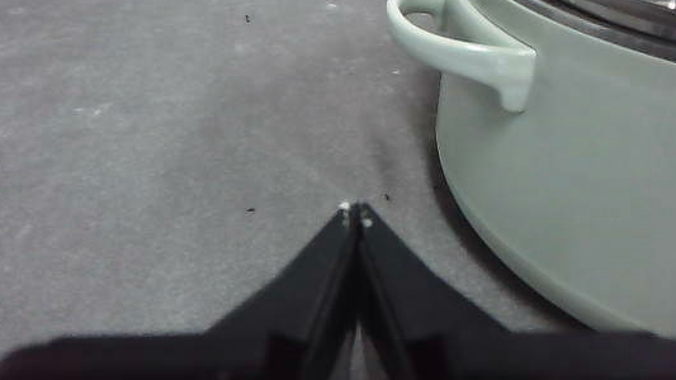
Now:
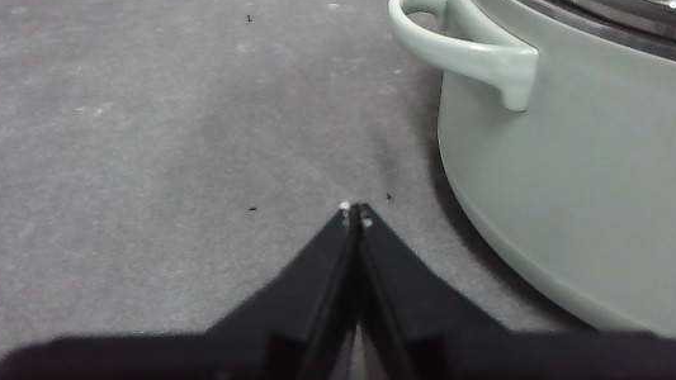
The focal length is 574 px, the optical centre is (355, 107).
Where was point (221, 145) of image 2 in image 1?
[219, 145]
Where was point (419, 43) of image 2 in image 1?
[416, 44]
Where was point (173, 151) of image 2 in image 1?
[171, 152]
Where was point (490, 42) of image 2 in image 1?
[488, 43]
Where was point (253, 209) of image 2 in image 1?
[251, 210]
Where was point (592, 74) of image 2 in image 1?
[590, 74]
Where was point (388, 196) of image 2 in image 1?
[387, 197]
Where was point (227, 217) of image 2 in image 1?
[225, 218]
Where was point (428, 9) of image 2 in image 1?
[426, 10]
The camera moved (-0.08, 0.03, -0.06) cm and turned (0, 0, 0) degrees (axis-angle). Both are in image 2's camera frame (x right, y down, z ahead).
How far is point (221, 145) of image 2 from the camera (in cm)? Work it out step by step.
Match in image 1: (219, 145)
Lens distortion: small
Without the rotation = (219, 145) rotated by (0, 0, 0) degrees = (219, 145)
Parallax in x = 219 − 221 = -2 px, too small to triangulate
Depth ≈ 35.3 cm
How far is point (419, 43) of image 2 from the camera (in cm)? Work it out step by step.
Match in image 1: (416, 44)
Lens distortion: small
Without the rotation = (416, 44) rotated by (0, 0, 0) degrees = (416, 44)
Parallax in x = 416 − 419 = -3 px, too small to triangulate
Depth ≈ 20.7 cm
